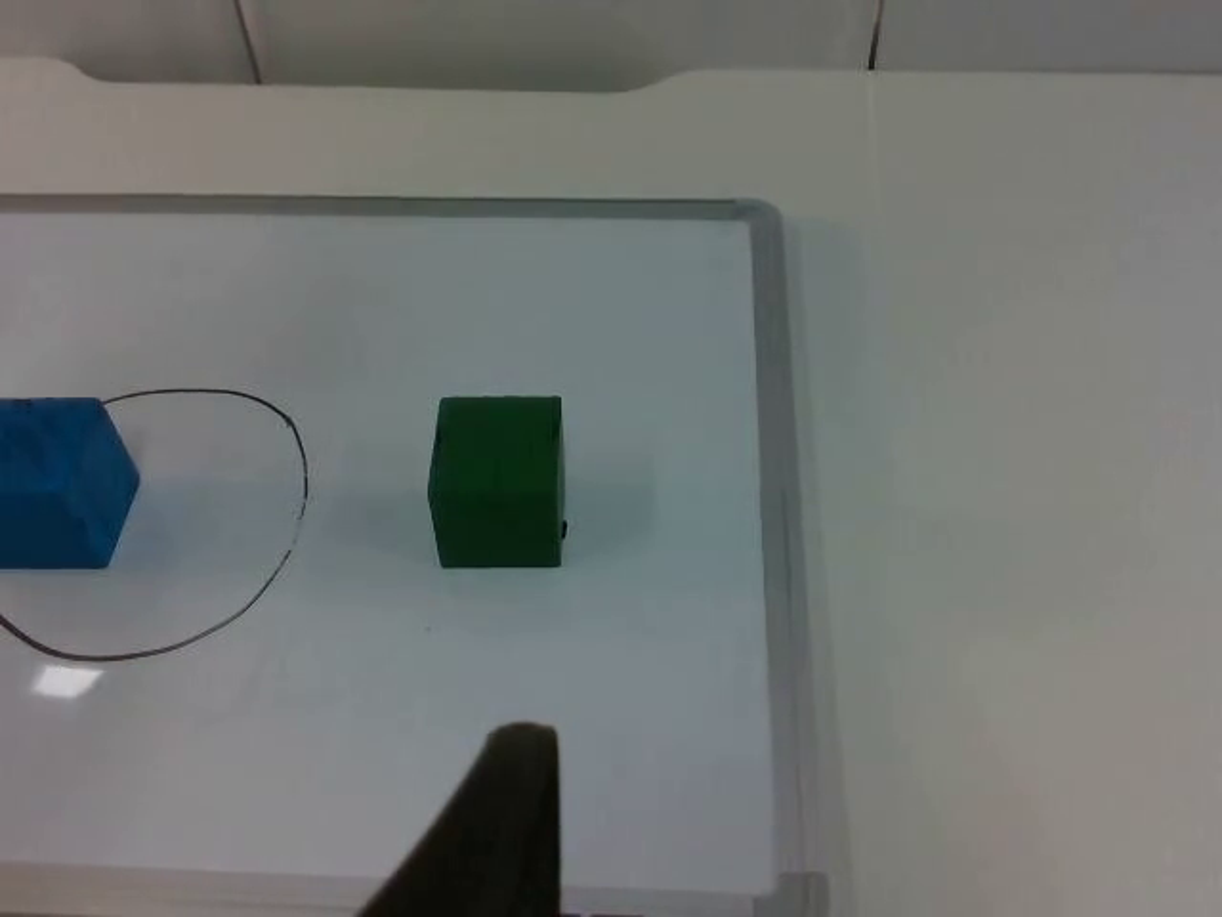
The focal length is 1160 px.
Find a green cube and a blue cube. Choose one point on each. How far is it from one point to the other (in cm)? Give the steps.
Green cube: pixel (499, 484), depth ≈ 43.8 cm
Blue cube: pixel (58, 509), depth ≈ 44.5 cm
Difference across the image ≈ 16.7 cm
Depth difference = 44.5 - 43.8 = 0.7 cm
Total distance = √(difference across the image² + depth difference²) = √(16.7² + 0.7²) = 16.7 cm
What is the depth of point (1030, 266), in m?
0.595
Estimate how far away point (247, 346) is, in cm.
56.8
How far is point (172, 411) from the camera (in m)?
0.540
